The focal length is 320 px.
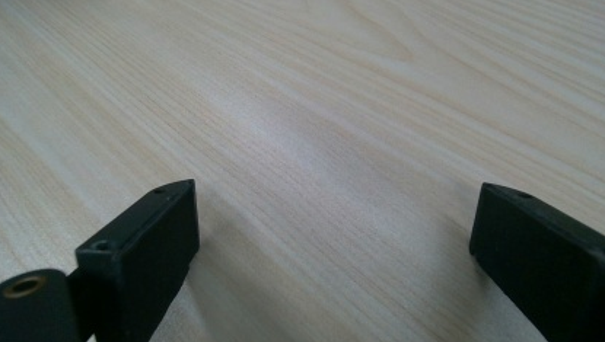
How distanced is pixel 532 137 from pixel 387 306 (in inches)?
3.41

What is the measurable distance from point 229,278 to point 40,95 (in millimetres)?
114

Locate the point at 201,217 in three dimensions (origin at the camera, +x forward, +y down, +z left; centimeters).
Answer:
(10.6, 1.6, 3.4)

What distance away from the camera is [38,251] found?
0.331 feet

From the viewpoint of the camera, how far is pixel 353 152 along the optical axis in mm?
117

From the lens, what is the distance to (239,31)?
148mm

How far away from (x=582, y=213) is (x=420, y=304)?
66mm

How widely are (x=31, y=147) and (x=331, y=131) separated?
0.11 m

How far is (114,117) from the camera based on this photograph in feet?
0.41

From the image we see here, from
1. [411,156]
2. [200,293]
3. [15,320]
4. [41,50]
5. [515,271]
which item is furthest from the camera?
[41,50]

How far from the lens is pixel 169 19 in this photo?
0.15 metres

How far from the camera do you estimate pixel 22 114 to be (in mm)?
127

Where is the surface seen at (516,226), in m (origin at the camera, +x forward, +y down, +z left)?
(0.071, 0.013, -0.049)

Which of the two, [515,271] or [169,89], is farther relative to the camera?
[169,89]

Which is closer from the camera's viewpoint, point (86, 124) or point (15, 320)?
point (15, 320)

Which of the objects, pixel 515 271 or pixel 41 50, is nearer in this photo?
pixel 515 271

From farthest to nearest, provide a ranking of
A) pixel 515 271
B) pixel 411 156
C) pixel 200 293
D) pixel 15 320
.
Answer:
pixel 411 156
pixel 200 293
pixel 515 271
pixel 15 320

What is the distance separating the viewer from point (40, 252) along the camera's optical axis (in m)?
0.10

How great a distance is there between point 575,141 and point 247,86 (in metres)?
0.13

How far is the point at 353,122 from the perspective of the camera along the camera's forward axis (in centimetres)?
12.4

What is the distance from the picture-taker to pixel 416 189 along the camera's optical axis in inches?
4.34

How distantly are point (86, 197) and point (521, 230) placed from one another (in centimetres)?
13.0

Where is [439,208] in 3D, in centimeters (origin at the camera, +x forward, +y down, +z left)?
(10.7, 1.3, -4.6)
